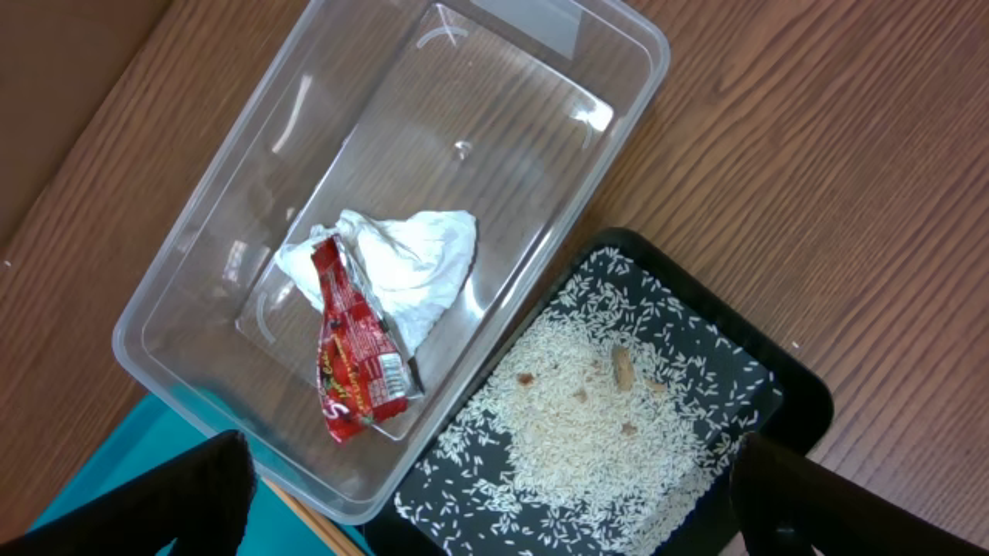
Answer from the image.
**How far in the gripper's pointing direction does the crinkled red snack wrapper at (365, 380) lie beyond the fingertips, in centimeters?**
20.9 centimetres

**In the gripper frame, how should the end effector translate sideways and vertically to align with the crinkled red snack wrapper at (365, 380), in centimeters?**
Left by 8.7 centimetres, down by 13.6 centimetres

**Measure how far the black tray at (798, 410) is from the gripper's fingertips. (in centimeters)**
31.3 centimetres

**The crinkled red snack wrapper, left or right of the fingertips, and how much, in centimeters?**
Left by 8.7 centimetres

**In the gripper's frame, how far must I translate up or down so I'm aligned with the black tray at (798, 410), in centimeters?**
Down by 14.5 centimetres

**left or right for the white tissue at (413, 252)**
Left

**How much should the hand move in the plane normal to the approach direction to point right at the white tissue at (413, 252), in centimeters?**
Left by 5.5 centimetres, down by 5.8 centimetres

